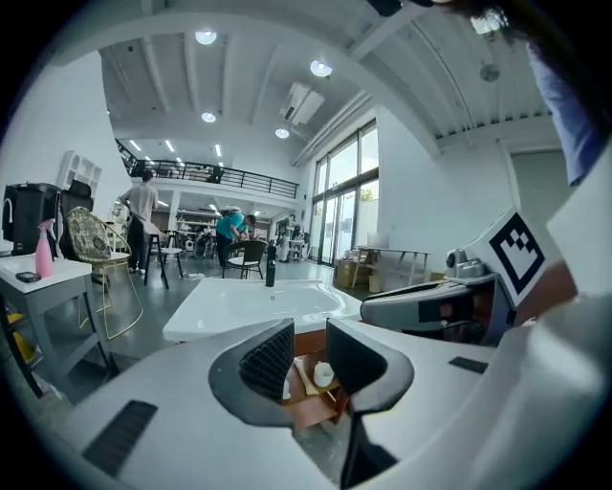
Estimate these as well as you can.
depth of the spot at [223, 125] - 4.66 m
deeper object, the small white cup near [323, 375] vs the spot at [323, 164] - the spot at [323, 164]
the spot at [343, 176] depth estimate - 4.32 m
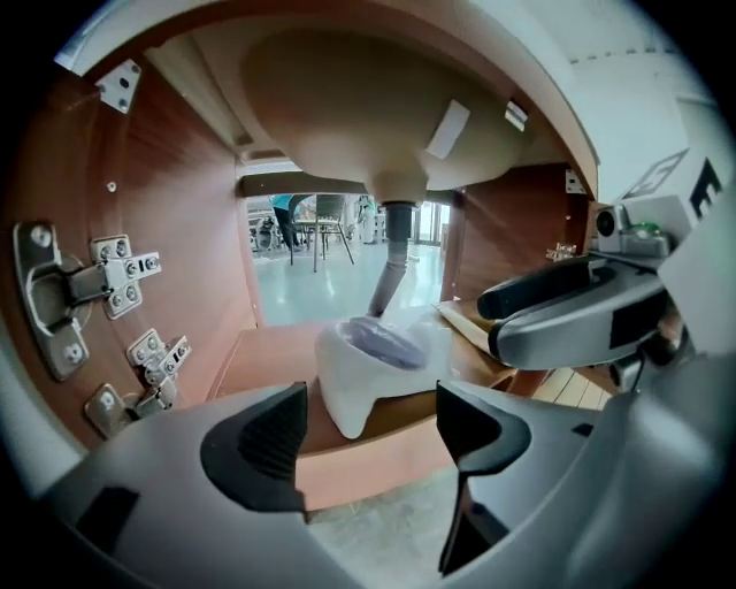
depth of the spot at [278, 266] - 1.54 m
deeper object, the spot at [380, 258] vs the drain pipe near [391, 259] - the spot at [380, 258]
the wooden shelf near [259, 351] depth estimate - 0.22 m
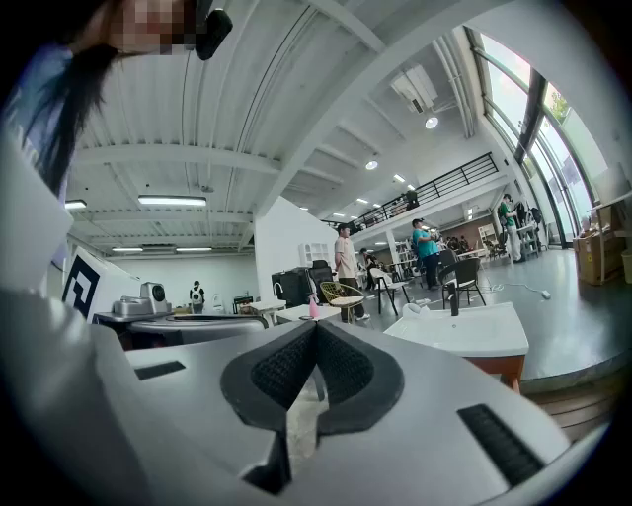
depth of the spot at [267, 184] - 2.48 m
deeper object, the spot at [401, 211] vs the spot at [258, 219] - the spot at [401, 211]
the spot at [253, 215] depth estimate - 3.33 m
